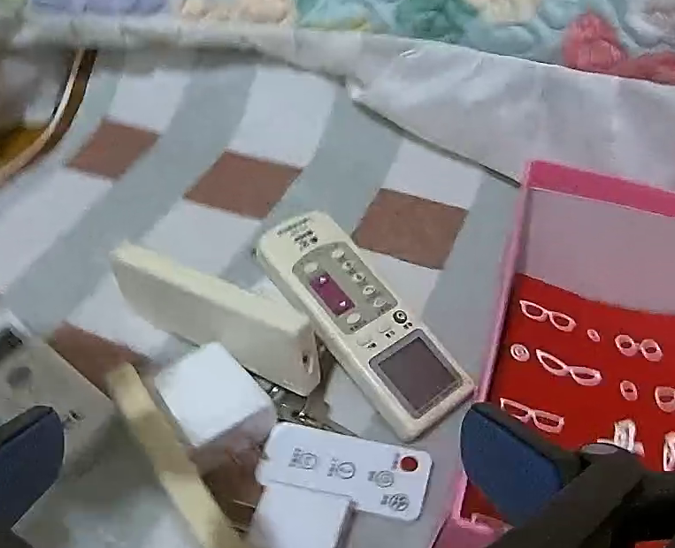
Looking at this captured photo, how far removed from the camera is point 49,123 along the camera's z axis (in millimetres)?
589

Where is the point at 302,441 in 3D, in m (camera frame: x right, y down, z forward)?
(-0.017, 0.087, 0.333)

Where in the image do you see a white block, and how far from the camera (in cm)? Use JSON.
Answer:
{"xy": [304, 525], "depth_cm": 28.4}

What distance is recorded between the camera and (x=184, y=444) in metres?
0.304

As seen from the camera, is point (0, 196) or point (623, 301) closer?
point (623, 301)

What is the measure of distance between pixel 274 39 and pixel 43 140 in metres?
0.236

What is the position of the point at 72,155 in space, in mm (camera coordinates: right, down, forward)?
(-229, -104, 536)

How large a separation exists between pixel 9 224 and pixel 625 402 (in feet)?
1.480

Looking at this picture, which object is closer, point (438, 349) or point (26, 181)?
point (438, 349)

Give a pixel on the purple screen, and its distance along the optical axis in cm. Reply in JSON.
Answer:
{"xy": [331, 291], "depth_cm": 36.1}

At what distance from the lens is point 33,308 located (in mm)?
412

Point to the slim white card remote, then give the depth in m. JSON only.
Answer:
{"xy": [345, 475], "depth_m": 0.321}

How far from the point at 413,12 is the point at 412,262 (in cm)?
18.4

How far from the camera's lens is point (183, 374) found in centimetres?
33.5

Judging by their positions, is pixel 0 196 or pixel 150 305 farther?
pixel 0 196

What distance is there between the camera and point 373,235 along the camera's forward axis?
0.457 meters

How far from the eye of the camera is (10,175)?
1.707 feet

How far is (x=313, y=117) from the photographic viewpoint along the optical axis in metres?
0.528

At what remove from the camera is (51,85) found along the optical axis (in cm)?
57.7

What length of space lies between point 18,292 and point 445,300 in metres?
0.291
